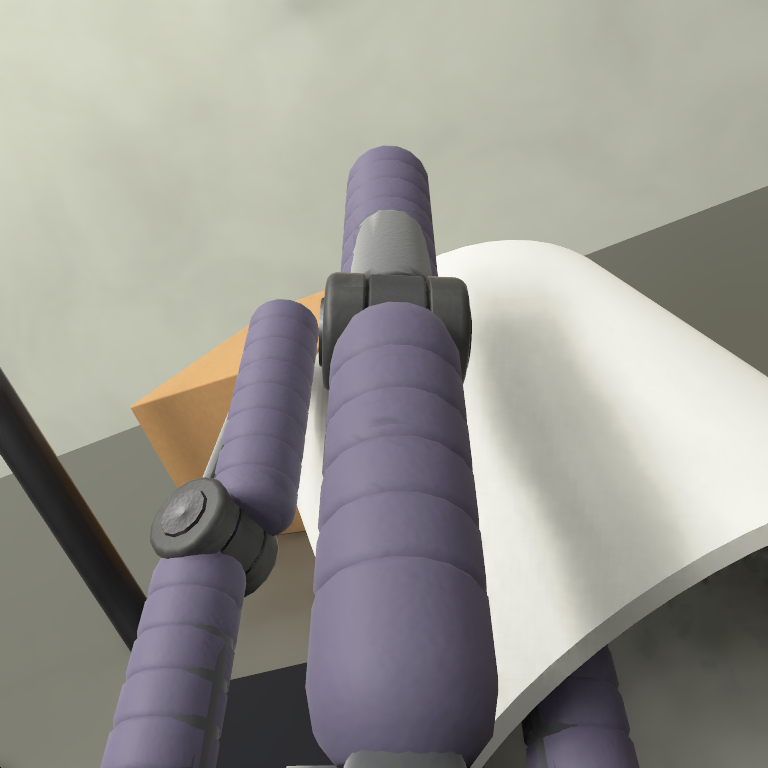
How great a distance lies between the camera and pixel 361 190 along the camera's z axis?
0.11 m

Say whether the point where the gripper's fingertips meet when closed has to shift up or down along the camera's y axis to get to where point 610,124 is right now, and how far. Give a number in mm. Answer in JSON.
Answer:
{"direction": "up", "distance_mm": 536}

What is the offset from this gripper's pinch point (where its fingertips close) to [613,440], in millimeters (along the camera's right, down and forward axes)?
(33, 19, -30)

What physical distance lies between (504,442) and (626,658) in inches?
3.72

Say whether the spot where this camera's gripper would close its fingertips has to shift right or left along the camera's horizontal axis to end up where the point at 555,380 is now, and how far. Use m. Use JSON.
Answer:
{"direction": "right", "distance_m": 0.027}

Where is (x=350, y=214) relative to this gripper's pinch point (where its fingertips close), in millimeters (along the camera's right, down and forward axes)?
(-5, -15, -21)

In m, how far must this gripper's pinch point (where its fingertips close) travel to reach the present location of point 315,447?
0.03

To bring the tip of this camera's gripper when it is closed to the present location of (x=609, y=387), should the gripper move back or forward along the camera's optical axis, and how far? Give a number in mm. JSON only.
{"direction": "back", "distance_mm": 22}

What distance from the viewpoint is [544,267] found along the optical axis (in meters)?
0.14

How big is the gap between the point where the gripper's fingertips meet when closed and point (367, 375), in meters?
0.07

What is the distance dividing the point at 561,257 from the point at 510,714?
9.5 cm

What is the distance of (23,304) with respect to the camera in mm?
1943

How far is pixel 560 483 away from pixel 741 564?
8.9 centimetres

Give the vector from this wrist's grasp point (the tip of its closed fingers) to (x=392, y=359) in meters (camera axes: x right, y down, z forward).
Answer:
(0.001, 0.009, -0.063)

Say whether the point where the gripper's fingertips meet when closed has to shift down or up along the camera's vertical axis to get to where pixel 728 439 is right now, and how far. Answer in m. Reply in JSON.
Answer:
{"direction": "down", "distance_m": 0.019}

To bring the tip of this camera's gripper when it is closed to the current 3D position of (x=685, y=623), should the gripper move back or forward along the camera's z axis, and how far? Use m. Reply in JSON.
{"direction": "forward", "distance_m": 0.038}

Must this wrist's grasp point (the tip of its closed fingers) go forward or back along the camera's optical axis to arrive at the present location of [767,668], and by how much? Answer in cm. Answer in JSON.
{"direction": "forward", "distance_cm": 2.3}

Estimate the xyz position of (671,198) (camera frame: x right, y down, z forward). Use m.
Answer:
(0.620, -0.400, 1.547)

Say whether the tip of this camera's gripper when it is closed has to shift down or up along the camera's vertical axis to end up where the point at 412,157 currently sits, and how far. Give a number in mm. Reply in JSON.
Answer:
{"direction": "up", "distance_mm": 26}

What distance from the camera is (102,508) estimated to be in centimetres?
86.8
